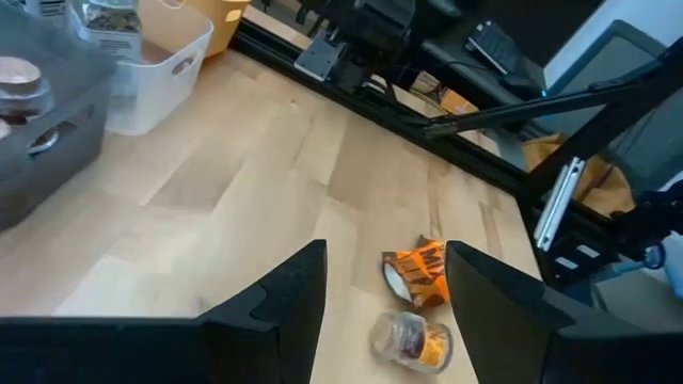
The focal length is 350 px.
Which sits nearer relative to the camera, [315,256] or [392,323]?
[315,256]

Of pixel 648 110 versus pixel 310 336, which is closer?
pixel 310 336

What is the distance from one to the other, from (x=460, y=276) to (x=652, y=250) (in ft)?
2.704

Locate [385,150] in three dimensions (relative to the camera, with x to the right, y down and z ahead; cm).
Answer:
(6.0, -6.6, 50.6)

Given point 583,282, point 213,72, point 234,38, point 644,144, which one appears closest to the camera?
point 213,72

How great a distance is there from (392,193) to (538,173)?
28.8cm

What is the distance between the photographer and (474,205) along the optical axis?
51.9 centimetres

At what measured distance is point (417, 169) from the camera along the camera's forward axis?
0.513m

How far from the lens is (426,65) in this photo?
79.2 cm

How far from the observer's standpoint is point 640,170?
1032 millimetres

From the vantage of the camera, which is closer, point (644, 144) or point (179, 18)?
point (179, 18)

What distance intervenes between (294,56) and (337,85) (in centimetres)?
8.7

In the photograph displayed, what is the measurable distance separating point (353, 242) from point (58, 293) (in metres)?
0.238

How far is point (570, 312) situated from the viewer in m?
0.062

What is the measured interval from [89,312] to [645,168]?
134.7 cm

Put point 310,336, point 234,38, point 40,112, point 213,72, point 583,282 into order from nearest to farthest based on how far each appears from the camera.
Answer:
point 310,336 → point 40,112 → point 213,72 → point 234,38 → point 583,282

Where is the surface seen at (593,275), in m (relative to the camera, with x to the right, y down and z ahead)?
(0.492, 0.158, 0.675)

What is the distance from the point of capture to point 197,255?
0.273 m

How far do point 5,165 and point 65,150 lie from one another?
0.045m

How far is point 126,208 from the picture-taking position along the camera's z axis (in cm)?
27.1

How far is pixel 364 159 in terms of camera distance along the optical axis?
46.6 cm

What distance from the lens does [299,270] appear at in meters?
0.080

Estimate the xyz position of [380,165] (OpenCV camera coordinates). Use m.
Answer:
(0.049, -0.041, 0.474)
